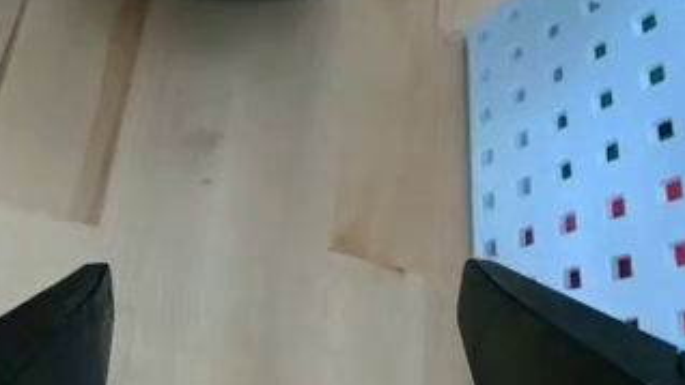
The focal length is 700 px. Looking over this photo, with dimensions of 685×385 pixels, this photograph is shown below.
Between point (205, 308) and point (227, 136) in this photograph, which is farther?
point (227, 136)

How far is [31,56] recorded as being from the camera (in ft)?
0.758

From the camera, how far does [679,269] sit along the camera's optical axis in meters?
0.219

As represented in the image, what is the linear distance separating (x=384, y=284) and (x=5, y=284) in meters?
0.140

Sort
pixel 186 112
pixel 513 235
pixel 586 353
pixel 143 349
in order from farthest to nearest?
1. pixel 513 235
2. pixel 186 112
3. pixel 143 349
4. pixel 586 353

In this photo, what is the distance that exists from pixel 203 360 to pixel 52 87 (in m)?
0.108

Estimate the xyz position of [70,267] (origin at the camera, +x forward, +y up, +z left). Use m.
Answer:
(0.218, -0.025, 0.089)

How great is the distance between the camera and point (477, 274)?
10.7cm

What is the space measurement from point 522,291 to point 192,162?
17.4 centimetres

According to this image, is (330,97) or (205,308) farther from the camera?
(330,97)

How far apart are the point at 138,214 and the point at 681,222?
0.554 ft

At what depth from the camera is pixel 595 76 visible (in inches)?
10.41

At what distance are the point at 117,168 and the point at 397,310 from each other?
0.120 metres

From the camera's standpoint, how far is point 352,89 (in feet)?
0.978

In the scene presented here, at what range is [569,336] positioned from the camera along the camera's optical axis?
8.4cm

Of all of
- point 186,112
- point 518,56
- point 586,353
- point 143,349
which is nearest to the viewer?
point 586,353

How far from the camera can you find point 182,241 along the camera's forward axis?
0.240 meters

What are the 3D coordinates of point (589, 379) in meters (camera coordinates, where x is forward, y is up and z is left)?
(0.081, -0.020, -0.026)

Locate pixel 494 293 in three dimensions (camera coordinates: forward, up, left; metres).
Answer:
(0.100, -0.014, -0.020)

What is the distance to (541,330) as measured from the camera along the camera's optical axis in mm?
89

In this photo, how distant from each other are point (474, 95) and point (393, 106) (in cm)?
4.1

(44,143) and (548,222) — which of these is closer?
(44,143)

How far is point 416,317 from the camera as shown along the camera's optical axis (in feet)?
0.921
